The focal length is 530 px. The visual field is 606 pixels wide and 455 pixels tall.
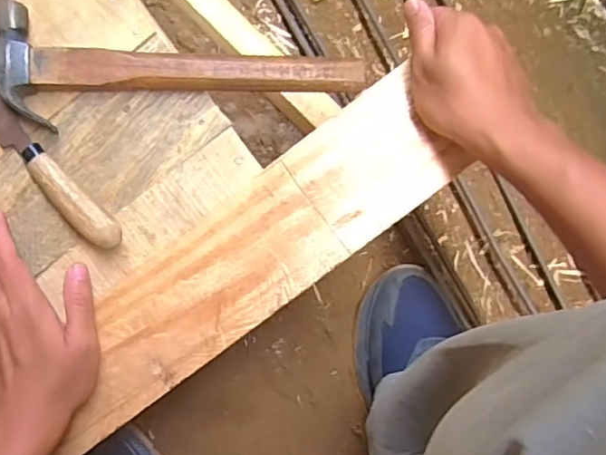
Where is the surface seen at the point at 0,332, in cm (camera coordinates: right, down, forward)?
(-22.8, 7.9, 37.4)

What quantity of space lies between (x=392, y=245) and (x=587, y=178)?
0.26 metres

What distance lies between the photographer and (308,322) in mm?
533

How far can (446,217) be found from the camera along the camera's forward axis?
60.7 centimetres

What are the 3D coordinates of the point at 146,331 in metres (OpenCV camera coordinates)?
(-0.128, 0.085, 0.416)

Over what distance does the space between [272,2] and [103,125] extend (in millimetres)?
255

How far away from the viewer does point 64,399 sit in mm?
374

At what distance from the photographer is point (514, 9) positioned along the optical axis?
0.64 meters

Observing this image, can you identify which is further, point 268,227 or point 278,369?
point 278,369

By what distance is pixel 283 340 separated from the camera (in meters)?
0.52

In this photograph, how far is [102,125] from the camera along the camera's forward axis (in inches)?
16.17

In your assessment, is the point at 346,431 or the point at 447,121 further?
the point at 346,431

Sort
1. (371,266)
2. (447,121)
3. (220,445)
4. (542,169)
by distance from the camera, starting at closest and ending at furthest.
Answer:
(542,169)
(447,121)
(220,445)
(371,266)

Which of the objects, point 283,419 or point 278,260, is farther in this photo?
point 283,419

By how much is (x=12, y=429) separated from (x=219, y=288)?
183 mm

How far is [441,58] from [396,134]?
0.210ft

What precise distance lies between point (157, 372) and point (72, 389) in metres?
0.07

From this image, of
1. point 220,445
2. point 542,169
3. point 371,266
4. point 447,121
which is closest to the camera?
point 542,169

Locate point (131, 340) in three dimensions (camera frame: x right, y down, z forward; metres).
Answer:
(-0.140, 0.092, 0.414)

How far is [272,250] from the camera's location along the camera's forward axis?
1.383 ft

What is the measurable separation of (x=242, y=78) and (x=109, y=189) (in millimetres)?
138

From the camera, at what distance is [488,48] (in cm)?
39.5

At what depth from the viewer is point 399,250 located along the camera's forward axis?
0.58 m
